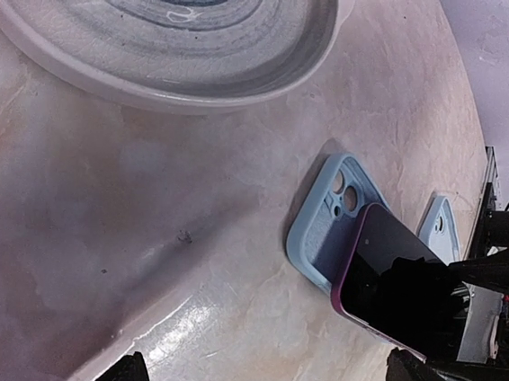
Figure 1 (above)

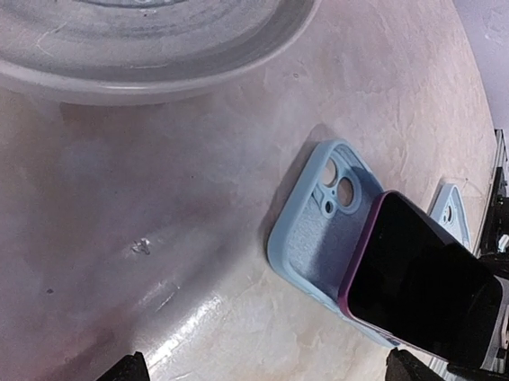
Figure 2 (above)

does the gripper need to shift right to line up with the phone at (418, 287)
Yes
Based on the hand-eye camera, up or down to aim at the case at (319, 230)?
Up
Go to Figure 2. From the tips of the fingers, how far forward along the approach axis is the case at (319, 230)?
7.4 cm
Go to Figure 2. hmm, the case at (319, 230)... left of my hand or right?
Right
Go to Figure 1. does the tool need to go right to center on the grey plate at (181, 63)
No
